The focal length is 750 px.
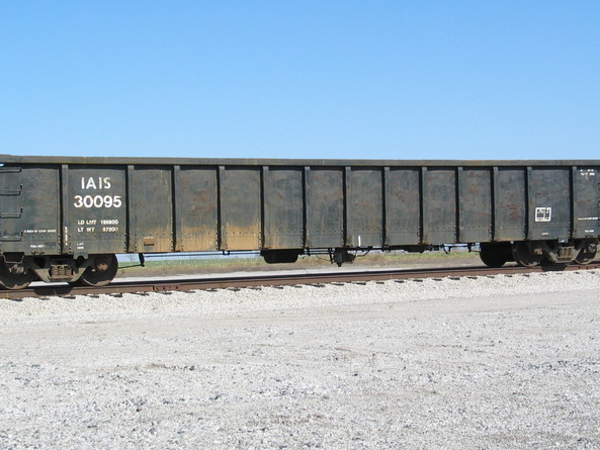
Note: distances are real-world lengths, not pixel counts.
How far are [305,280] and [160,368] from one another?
10.2 metres

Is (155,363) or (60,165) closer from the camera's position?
(155,363)

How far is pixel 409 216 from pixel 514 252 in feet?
12.2

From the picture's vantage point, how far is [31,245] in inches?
638

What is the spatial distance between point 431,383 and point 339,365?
52.3 inches

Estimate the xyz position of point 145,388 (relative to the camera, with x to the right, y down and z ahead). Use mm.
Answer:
(-1381, 1462, 6666)

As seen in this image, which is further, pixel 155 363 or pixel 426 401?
pixel 155 363

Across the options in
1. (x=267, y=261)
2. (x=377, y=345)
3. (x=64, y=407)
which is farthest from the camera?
(x=267, y=261)

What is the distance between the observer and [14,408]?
19.6 feet

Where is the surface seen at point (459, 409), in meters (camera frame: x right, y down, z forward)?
(1.24, 1.43, 5.81)

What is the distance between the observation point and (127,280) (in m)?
23.7

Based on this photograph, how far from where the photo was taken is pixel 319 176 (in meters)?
18.6

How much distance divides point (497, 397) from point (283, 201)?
12.5 m

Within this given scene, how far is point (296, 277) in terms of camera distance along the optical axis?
1901 centimetres

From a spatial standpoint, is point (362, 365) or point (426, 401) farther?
point (362, 365)

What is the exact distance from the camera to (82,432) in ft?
17.2

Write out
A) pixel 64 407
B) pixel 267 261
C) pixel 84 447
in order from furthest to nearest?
pixel 267 261 → pixel 64 407 → pixel 84 447

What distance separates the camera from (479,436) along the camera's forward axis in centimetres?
504

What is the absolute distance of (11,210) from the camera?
52.9 feet

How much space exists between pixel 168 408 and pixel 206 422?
61 centimetres

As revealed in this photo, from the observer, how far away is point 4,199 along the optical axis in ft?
52.7

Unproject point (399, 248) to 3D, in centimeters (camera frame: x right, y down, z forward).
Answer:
(256, 60, 1948)

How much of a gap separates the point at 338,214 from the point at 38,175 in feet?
23.3
